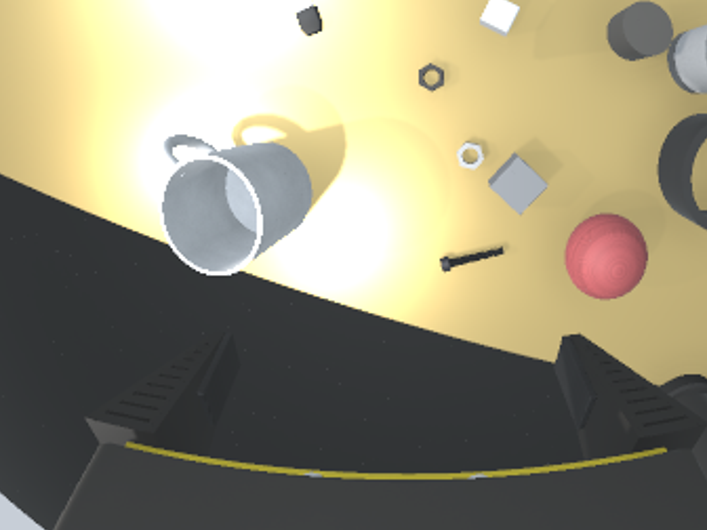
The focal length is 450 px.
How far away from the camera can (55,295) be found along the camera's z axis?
1911 millimetres

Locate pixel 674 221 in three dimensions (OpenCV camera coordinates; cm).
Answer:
(27.1, -3.0, 31.1)

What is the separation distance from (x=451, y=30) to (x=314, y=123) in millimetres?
136

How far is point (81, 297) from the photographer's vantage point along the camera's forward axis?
6.077 feet

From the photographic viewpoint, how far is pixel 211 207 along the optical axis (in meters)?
0.376

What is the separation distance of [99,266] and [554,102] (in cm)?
191.8

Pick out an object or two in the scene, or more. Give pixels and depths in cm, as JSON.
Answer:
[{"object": "mug", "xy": [224, 205], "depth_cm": 39.6}, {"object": "plug", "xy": [308, 17], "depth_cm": 32.3}, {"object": "bolt", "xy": [468, 259], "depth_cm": 35.9}, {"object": "nut", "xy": [470, 165], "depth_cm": 33.2}, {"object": "ball", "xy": [607, 255], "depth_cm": 27.8}, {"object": "cube", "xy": [516, 184], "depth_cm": 30.8}]

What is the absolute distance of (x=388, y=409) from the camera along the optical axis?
1.602 meters

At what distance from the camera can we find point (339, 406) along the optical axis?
1653 millimetres

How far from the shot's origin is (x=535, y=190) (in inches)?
12.04

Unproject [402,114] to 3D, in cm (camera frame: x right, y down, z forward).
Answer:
(3.9, -11.9, 34.1)

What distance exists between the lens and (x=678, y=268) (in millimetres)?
323

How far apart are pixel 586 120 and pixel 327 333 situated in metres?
1.320

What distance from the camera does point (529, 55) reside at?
0.985 feet
